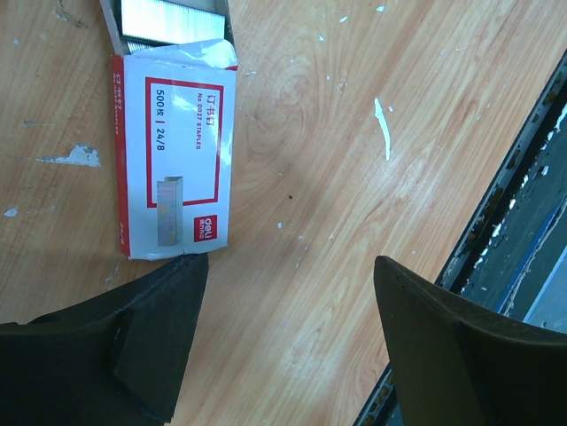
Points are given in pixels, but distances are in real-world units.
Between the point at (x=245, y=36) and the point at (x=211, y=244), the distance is 82 millimeters.
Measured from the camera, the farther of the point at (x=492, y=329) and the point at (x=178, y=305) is the point at (x=178, y=305).
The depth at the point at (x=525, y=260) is 294 millimeters.
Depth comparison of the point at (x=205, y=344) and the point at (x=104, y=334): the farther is the point at (x=205, y=344).
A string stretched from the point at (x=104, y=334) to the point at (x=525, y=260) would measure 330 millimeters.
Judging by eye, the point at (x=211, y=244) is 139 millimeters from the camera.
